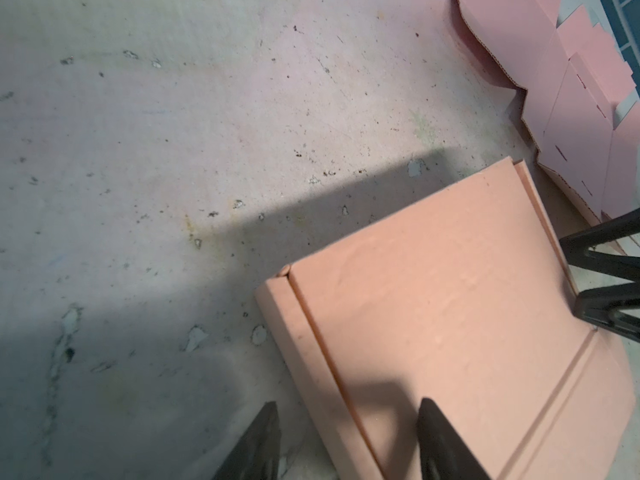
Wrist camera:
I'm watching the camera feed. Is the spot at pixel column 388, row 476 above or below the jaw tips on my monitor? The spot at pixel column 388, row 476 appears below the jaw tips in the camera image.
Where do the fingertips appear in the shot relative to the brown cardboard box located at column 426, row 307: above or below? In the shot, the fingertips are below the brown cardboard box located at column 426, row 307.
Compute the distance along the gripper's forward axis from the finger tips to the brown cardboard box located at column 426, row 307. Roughly 1.1 in ahead of the tips.
